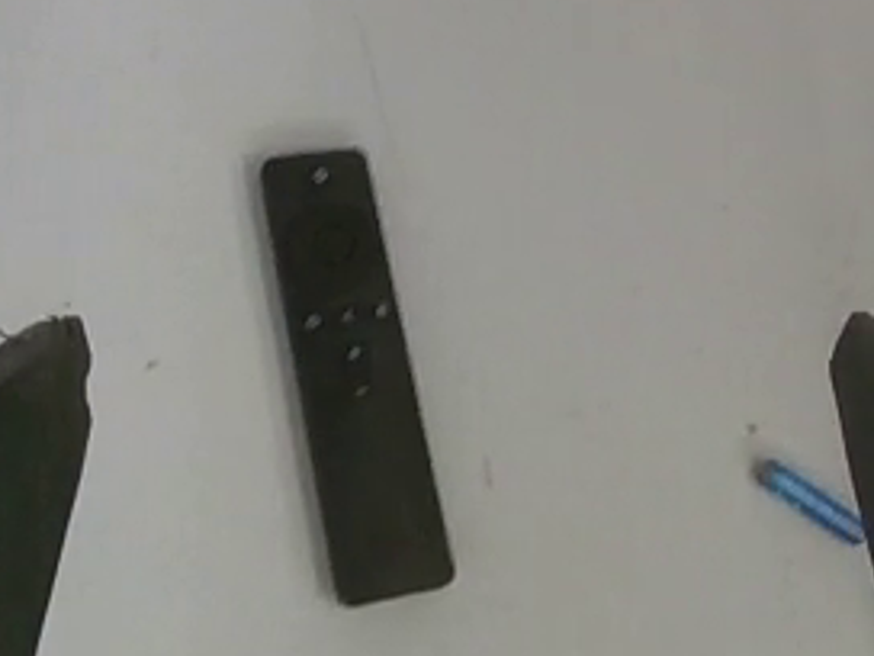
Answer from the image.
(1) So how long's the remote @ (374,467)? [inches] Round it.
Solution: 6 inches or so.
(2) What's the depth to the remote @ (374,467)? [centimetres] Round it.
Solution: Estimated at 40 centimetres.
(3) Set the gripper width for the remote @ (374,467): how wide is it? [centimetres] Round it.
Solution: Approximately 4 centimetres.
